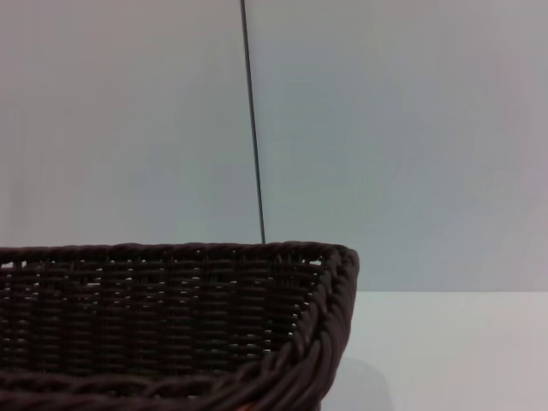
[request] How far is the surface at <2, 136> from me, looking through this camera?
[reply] ~546 millimetres
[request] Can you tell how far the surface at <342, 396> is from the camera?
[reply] ~352 millimetres
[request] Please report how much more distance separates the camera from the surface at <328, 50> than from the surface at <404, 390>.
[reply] ~119 millimetres
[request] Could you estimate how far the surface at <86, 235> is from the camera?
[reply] ~562 millimetres
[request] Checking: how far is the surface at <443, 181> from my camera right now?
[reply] ~483 millimetres
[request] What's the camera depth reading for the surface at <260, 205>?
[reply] ~521 millimetres
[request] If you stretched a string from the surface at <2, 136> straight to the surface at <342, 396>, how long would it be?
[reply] ~434 millimetres
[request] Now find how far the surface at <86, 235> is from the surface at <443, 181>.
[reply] ~372 millimetres
